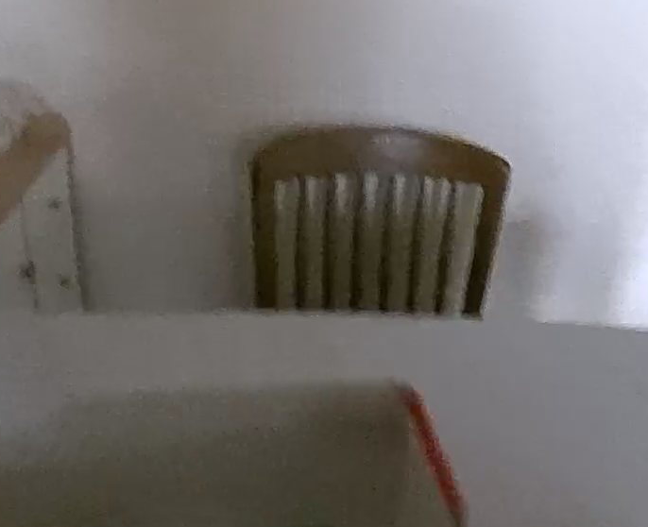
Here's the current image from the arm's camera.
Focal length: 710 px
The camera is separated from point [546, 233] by 139.5cm.
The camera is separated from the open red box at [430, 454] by 32.7cm.
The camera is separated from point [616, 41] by 123.8cm.
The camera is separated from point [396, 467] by 38.9cm.
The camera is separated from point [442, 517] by 30.7cm.
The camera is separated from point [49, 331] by 61.2cm.
